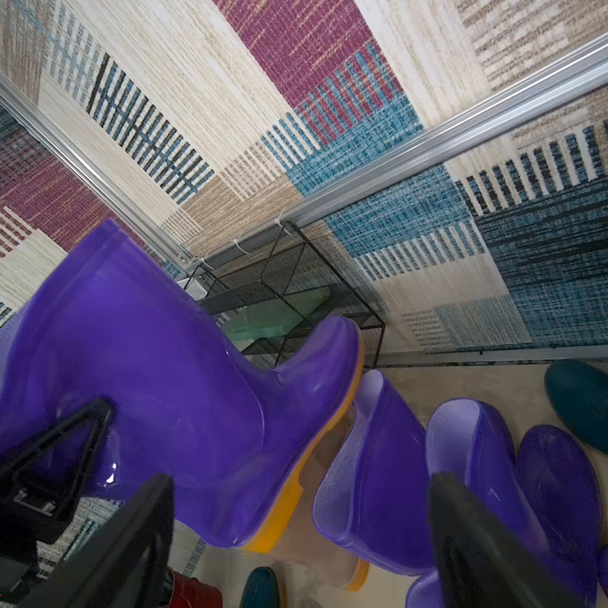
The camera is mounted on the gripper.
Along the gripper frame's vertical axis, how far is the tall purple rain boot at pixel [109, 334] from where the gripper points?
The gripper should go 0.045 meters down.
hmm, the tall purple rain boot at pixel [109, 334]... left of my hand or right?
Easy: left.
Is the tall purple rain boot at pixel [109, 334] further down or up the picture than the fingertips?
In the picture, the tall purple rain boot at pixel [109, 334] appears further up.
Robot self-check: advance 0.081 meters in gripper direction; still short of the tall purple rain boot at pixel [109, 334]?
Yes
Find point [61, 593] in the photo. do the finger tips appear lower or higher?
The finger tips are higher in the photo.
